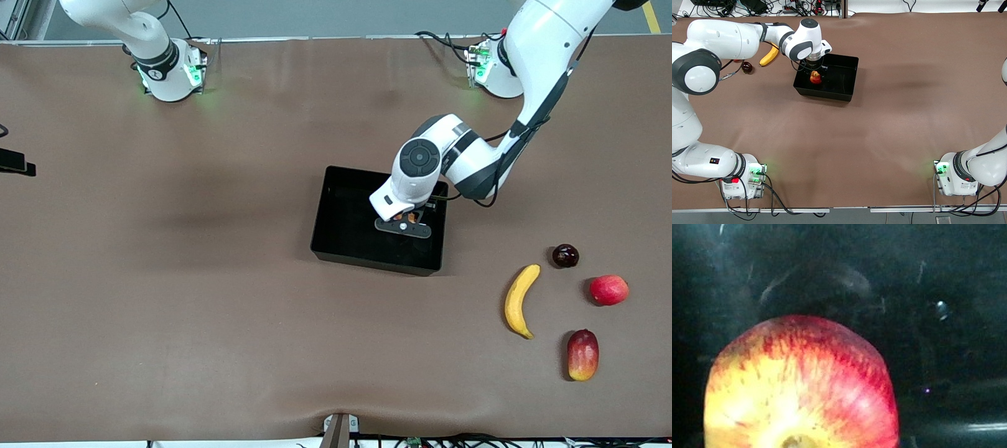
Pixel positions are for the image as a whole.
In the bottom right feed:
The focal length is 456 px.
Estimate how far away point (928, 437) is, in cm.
22.1
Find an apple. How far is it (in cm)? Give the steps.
Pixel: (801, 426)
Opposite edges: (704, 428), (898, 428)
Span in pixels = 898 - 704 = 194 px
Real span ≈ 6.0 cm
Distance from the camera = focal length × real span / span in pixels = 456 × 6.0 / 194 = 14.1 cm
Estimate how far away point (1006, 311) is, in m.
0.202
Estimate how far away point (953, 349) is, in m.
0.209
